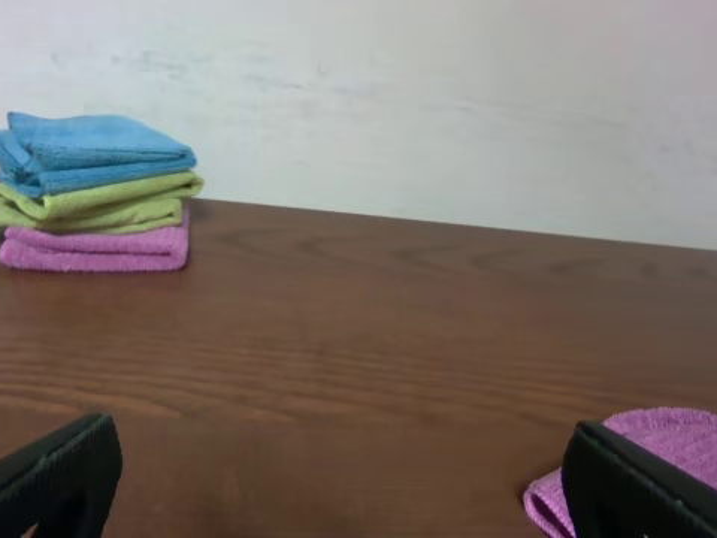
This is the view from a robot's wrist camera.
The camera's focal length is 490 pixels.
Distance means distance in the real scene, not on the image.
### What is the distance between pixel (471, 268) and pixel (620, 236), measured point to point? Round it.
About 32 centimetres apart.

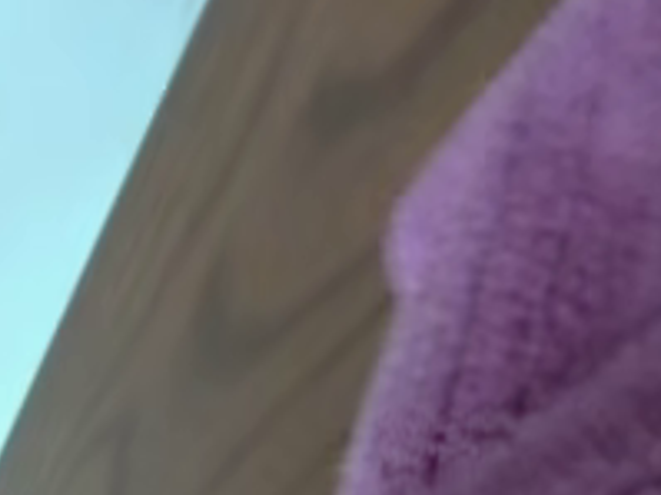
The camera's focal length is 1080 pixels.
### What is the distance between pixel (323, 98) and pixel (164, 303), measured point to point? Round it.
About 9 centimetres apart.

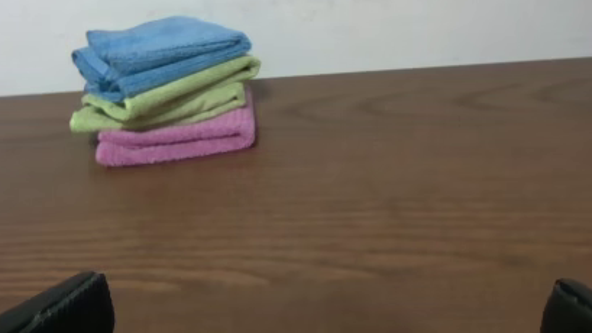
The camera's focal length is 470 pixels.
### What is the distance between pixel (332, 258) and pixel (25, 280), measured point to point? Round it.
About 22 centimetres apart.

